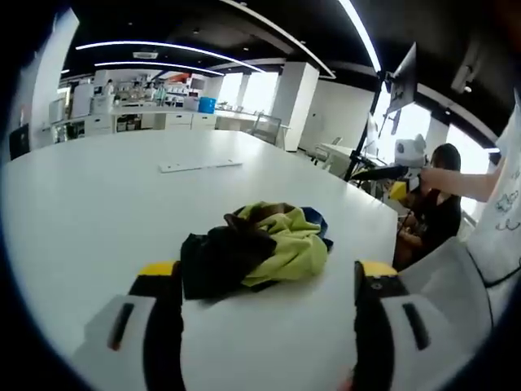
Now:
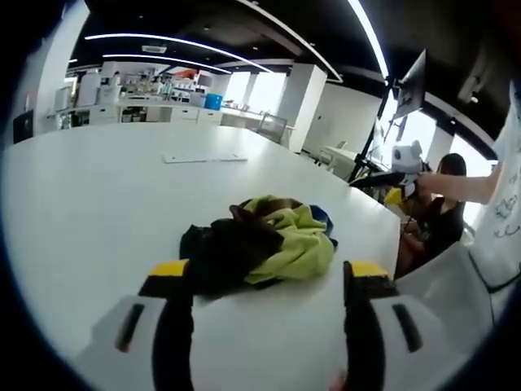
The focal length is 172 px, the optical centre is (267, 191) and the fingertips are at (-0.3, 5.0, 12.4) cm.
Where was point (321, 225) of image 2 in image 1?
[315, 226]
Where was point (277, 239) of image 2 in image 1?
[270, 244]
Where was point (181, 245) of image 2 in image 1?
[181, 253]
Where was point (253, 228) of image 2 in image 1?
[247, 234]
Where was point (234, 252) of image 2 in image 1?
[231, 258]
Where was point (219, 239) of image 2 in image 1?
[215, 247]
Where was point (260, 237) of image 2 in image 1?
[254, 243]
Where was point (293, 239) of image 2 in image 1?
[286, 243]
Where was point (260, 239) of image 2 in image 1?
[254, 245]
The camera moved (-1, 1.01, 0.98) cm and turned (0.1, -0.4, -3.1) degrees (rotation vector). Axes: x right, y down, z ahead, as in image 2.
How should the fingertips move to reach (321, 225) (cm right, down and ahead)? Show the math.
Same point in image 1: (315, 226)
Lens distortion: small
With the camera's turn undone = (315, 226) rotated by (-0.1, 0.4, 3.1) degrees = (314, 229)
Parallax in x = 314 - 321 = -7 px, too small to triangulate
Estimated depth ≈ 28.4 cm
Right of the camera ≈ 9.6 cm
Down from the camera ≈ 5.8 cm
Offset = (right, down, depth) - fingertips = (9.6, 5.8, 28.4) - (-0.3, 5.0, 12.4) = (9.9, 0.8, 16.0) cm
If I closed now, would that point be between the fingertips? no
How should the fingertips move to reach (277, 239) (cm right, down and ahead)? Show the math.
Same point in image 1: (270, 244)
Lens distortion: small
With the camera's turn undone = (270, 244) rotated by (-0.1, 0.4, 3.1) degrees = (268, 244)
Parallax in x = 268 - 277 = -9 px, too small to triangulate
Estimated depth ≈ 20.4 cm
Right of the camera = (x - centre x) * depth / focal length = (277 - 267) * 20.4 / 172 = 1.2 cm
Down from the camera = (y - centre y) * depth / focal length = (239 - 191) * 20.4 / 172 = 5.7 cm
Offset = (right, down, depth) - fingertips = (1.2, 5.7, 20.4) - (-0.3, 5.0, 12.4) = (1.5, 0.7, 8.0) cm
If I closed now, would that point be between the fingertips? no
